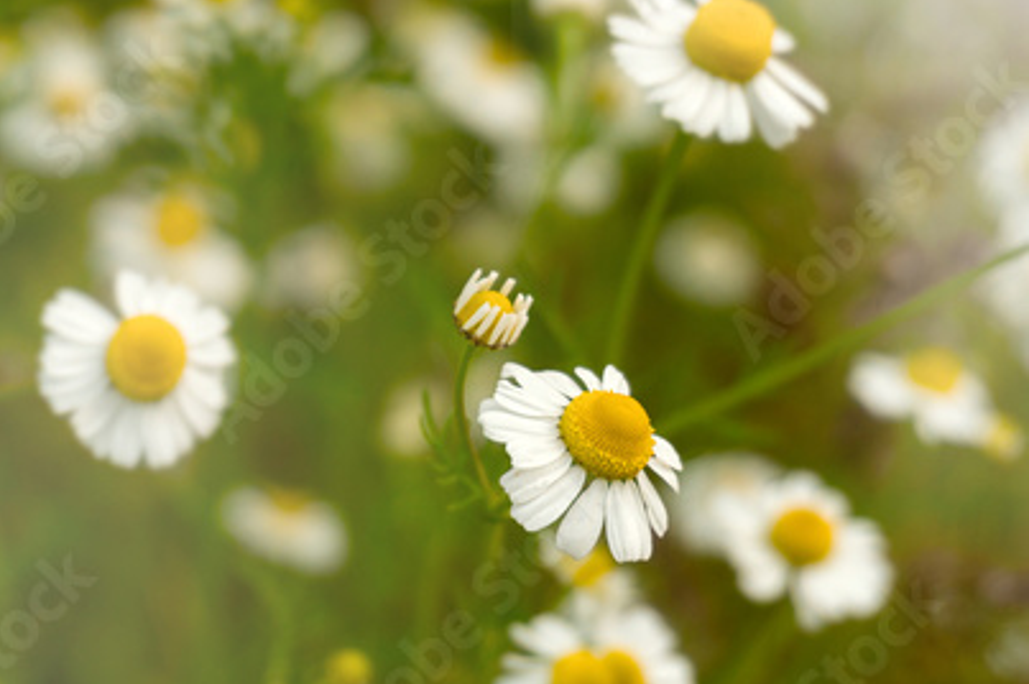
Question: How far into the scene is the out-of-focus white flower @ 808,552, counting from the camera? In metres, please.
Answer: 0.232 metres

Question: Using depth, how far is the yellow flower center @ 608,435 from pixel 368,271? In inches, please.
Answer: 5.0 inches

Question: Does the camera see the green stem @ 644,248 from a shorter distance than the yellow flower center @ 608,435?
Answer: nope

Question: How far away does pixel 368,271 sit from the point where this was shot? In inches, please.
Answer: 11.7 inches

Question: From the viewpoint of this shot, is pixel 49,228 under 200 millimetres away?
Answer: nope

